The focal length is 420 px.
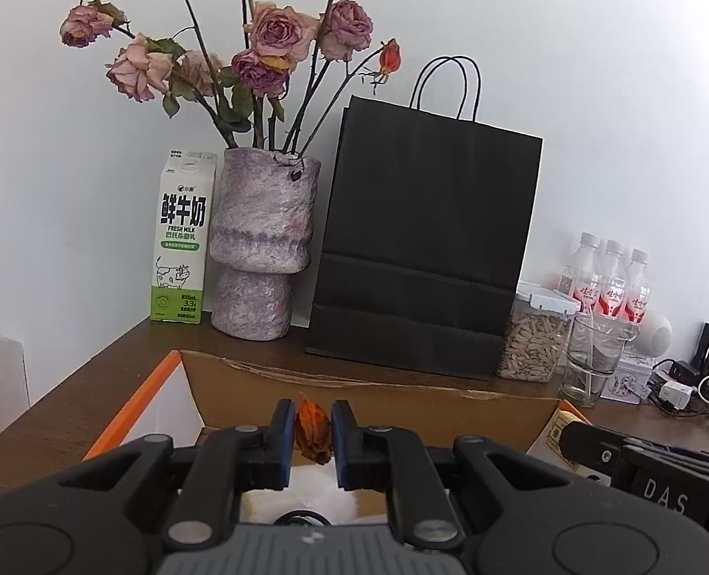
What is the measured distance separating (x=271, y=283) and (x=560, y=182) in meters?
0.477

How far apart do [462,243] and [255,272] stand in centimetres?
26.2

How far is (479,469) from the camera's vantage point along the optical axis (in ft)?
0.262

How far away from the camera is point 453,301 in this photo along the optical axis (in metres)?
0.525

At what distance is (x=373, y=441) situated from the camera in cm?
10.0

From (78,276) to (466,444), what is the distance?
2.403 feet

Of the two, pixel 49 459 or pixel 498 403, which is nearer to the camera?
pixel 49 459

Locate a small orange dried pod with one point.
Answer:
[313,432]

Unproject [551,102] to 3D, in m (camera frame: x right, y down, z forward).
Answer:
(0.323, -0.298, 0.576)

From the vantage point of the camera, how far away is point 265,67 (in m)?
0.379

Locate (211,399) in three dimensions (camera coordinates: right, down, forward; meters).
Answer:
(-0.110, 0.087, 0.304)

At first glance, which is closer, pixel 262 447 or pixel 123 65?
pixel 262 447

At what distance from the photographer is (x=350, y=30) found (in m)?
0.386

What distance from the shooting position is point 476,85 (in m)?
0.570

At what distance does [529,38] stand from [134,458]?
733 mm

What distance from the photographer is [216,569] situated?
4.6 cm

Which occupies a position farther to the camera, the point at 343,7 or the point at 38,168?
the point at 38,168

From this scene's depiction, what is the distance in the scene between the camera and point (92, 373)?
1.174 feet

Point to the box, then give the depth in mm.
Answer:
(374,400), 315 mm
